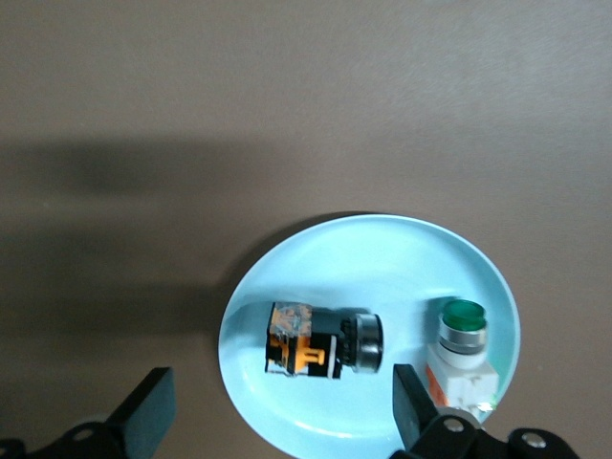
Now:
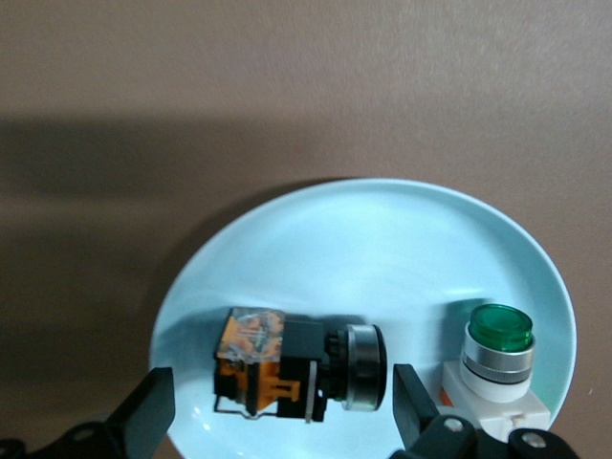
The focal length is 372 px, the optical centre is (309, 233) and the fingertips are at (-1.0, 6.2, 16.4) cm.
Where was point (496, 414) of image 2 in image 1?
[460, 376]
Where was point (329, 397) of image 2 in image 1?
[343, 363]
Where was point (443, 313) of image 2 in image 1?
[424, 306]
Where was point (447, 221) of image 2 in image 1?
[425, 240]
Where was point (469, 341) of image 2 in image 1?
[442, 326]
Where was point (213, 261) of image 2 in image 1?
[263, 269]
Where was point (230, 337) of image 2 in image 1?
[276, 320]
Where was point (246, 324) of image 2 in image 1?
[285, 313]
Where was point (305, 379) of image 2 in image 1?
[328, 349]
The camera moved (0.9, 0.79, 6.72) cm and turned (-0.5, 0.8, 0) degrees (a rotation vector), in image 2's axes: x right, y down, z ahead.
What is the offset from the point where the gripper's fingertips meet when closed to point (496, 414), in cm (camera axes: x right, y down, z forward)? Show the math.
Same point in image 1: (460, 376)
Lens distortion: small
With the camera's turn undone = (460, 376) rotated by (0.5, -0.8, 0) degrees = (453, 372)
Shift in x = 453 − 496 = -43 px
Pixels from centre = 453 − 309 = 144 px
Depth = (focal length × move right − pixels from centre × move ahead) ÷ shift = (372 × 0.9 − 144 × 6.72) ÷ (-43) = (334.8 − 967.68) ÷ (-43) = -632.88 ÷ (-43) = 14.7 cm
Right of the camera ≈ 7.5 cm
Down from the camera ≈ 7.3 cm
Offset = (right, down, depth) − fingertips = (7.5, 7.3, 14.7) − (-1.0, 6.2, 16.4) = (8.5, 1.1, -1.7) cm
Between the fingers? no
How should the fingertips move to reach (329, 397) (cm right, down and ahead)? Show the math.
Same point in image 1: (343, 363)
Lens distortion: small
With the camera's turn undone = (343, 363) rotated by (0.5, -0.8, 0) degrees = (338, 359)
Shift in y = 359 − 397 = -38 px
Pixels from centre = 359 − 233 = 126 px
Depth = (focal length × move down − pixels from centre × move ahead) ÷ shift = (372 × 0.79 − 126 × 6.72) ÷ (-38) = (293.88 − 846.72) ÷ (-38) = -552.84 ÷ (-38) = 14.5 cm
Right of the camera = (x − centre x) × depth ÷ focal length = (329 − 309) × 14.5 ÷ 372 = 0.8 cm
Down from the camera = (y − centre y) × depth ÷ focal length = (397 − 233) × 14.5 ÷ 372 = 6.4 cm
Offset = (right, down, depth) − fingertips = (0.8, 6.4, 14.5) − (-1.0, 6.2, 16.4) = (1.8, 0.2, -1.9) cm
Between the fingers? yes
